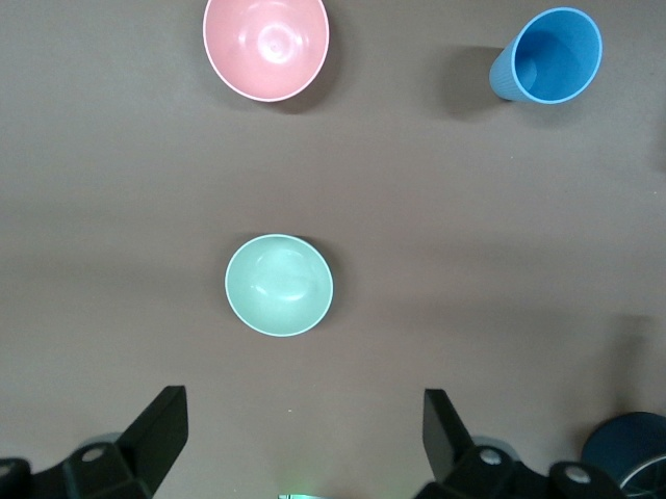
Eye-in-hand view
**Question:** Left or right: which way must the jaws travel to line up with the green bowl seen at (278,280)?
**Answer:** left

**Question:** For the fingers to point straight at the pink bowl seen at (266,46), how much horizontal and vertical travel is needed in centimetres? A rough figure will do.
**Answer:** left by 7, then up by 27

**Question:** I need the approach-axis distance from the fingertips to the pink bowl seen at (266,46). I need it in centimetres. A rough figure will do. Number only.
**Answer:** 34

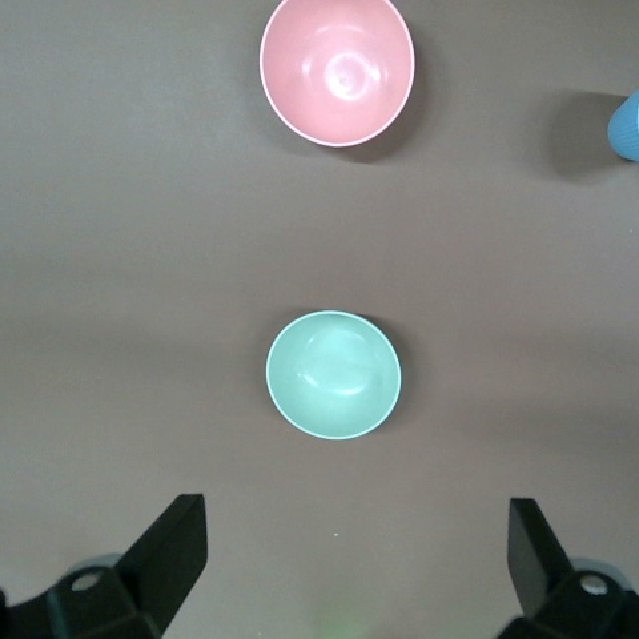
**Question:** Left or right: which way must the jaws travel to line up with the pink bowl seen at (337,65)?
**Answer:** left

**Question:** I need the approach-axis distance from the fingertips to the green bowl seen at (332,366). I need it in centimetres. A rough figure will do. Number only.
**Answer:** 40

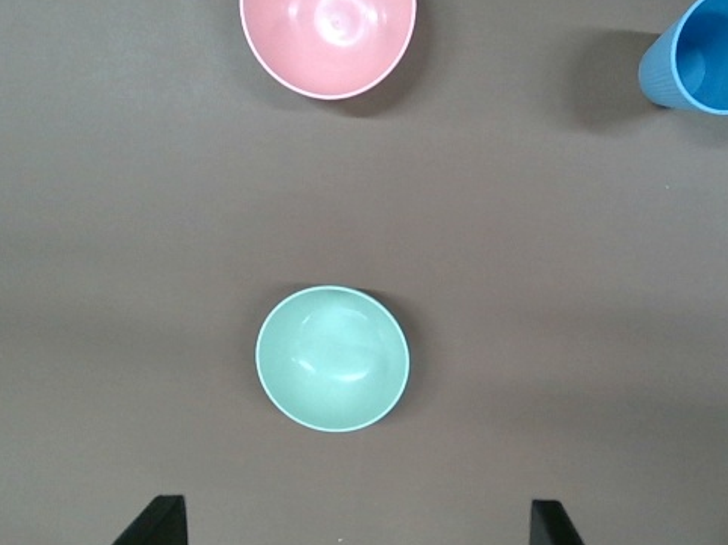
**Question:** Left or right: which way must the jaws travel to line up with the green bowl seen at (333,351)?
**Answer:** left

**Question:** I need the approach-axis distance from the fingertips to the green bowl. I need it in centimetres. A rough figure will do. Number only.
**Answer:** 40

